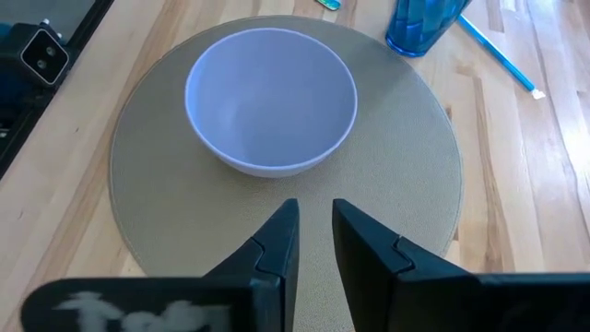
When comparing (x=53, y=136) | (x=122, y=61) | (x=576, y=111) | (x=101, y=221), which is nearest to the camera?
(x=101, y=221)

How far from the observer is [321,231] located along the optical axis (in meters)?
0.289

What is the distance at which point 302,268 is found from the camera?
0.898 ft

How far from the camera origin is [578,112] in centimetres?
38.1

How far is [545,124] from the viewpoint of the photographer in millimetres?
368

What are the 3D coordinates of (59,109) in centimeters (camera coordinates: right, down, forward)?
(-25.1, -5.7, 31.9)

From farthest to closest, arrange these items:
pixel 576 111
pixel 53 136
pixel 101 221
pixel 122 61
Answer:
1. pixel 576 111
2. pixel 122 61
3. pixel 53 136
4. pixel 101 221

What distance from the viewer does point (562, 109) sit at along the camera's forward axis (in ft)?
1.251

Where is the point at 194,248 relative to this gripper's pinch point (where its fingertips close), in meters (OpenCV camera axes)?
(-0.100, 0.059, 0.163)

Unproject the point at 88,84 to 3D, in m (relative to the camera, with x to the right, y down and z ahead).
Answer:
(-0.230, -0.088, 0.335)

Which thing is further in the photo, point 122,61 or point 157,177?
point 122,61

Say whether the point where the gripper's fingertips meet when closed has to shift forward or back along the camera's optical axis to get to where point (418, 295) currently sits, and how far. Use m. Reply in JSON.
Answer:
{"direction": "back", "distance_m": 0.059}

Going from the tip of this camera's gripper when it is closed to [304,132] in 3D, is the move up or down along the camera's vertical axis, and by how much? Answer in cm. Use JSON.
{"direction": "up", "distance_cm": 5.0}

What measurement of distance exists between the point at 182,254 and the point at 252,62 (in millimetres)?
196

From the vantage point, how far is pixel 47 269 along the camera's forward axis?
0.839 feet

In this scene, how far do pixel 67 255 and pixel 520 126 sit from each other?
50.4cm

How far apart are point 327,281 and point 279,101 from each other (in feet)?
0.618

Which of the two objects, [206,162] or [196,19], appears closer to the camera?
[206,162]

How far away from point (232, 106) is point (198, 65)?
0.060 meters

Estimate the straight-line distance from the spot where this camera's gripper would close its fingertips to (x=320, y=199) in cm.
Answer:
19.5

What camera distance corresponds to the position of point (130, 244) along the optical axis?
10.58 inches

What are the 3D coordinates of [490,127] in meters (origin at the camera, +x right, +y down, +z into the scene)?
(0.239, -0.042, 0.359)

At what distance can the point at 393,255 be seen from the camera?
0.215 ft

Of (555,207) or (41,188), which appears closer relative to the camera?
(41,188)

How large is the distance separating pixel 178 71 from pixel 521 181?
1.350 feet

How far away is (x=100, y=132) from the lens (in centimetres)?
31.2

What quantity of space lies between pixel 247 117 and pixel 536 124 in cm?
35.3
